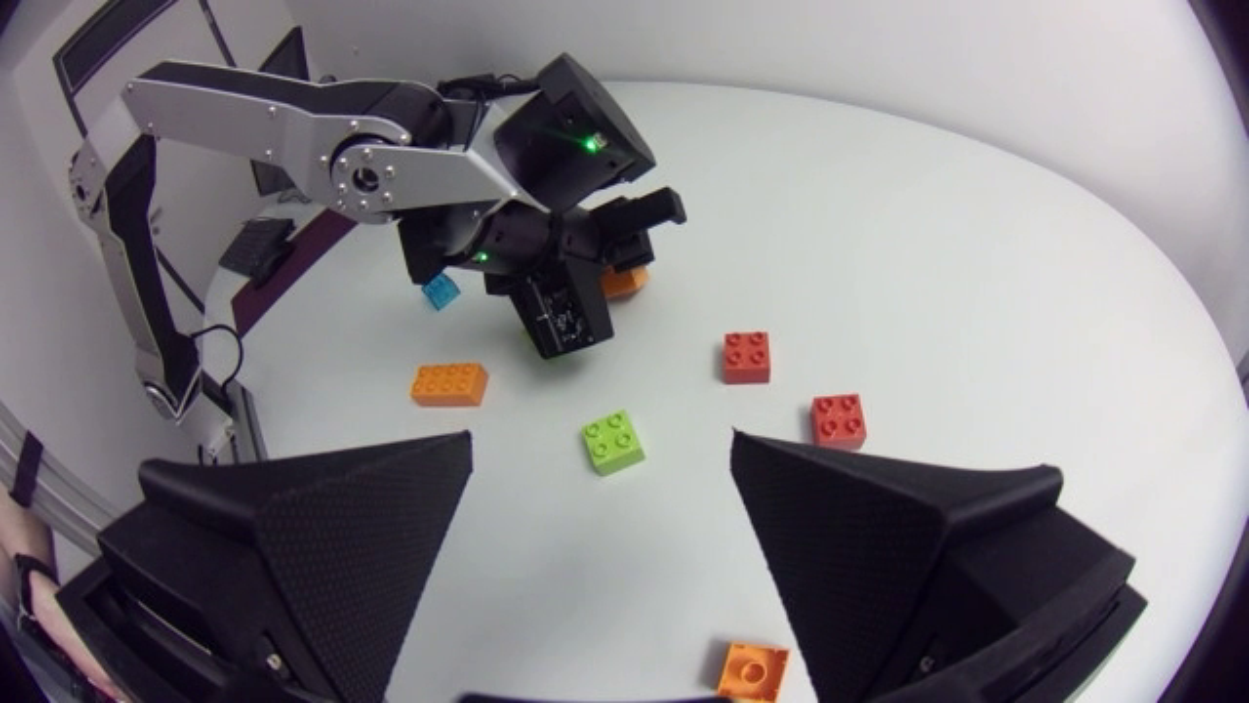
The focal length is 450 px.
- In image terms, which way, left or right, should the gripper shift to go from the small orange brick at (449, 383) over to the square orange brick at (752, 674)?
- Right
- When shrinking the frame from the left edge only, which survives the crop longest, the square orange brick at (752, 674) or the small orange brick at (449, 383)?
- The square orange brick
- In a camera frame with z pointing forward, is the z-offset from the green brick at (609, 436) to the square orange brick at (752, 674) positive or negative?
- Negative
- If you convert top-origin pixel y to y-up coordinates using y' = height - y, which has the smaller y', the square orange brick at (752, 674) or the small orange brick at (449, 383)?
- The square orange brick
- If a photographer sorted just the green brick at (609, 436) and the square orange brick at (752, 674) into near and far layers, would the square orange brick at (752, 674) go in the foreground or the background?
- The foreground
